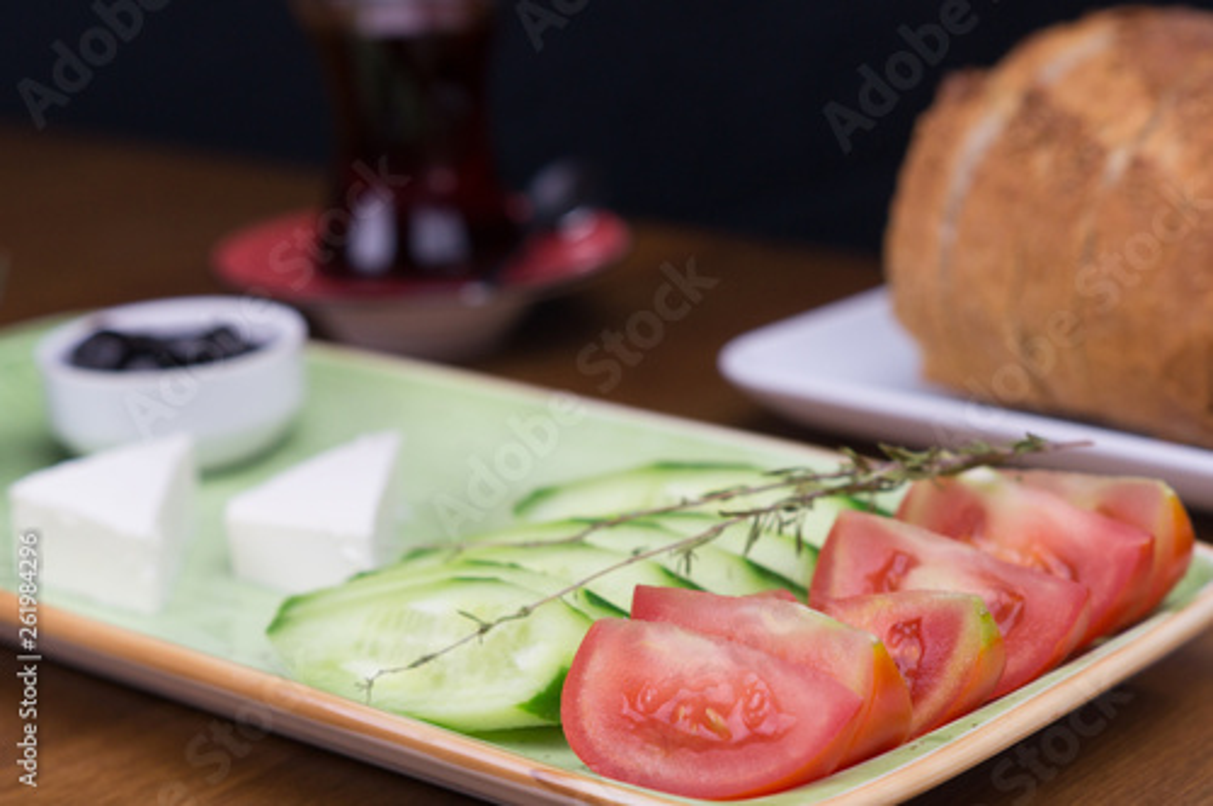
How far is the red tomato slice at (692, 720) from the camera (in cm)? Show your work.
Edges: (565, 679), (832, 754)
Physical span ≈ 5.6 cm
Span in pixels = √((832 − 565)² + (754 − 679)²) = 277 px
Focal length ≈ 4270 px
Distance = focal length × physical span / span in pixels = 4270 × 5.6 / 277 = 86.3 cm
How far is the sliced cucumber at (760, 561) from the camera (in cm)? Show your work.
Edges: (655, 520), (817, 549)
Physical span ≈ 3.6 cm
Span in pixels = √((817 − 655)² + (549 − 520)²) = 165 px
Distance = focal length × physical span / span in pixels = 4270 × 3.6 / 165 = 93.2 cm
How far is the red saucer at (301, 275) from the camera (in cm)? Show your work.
Edges: (210, 261), (630, 240)
Physical span ≈ 11.7 cm
Span in pixels = √((630 − 210)² + (261 − 240)²) = 421 px
Distance = focal length × physical span / span in pixels = 4270 × 11.7 / 421 = 118.7 cm
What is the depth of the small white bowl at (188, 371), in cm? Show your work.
Edges: (42, 381), (306, 381)
Physical span ≈ 6.5 cm
Span in pixels = 306 − 42 = 264 px
Distance = focal length × physical span / span in pixels = 4270 × 6.5 / 264 = 105.1 cm
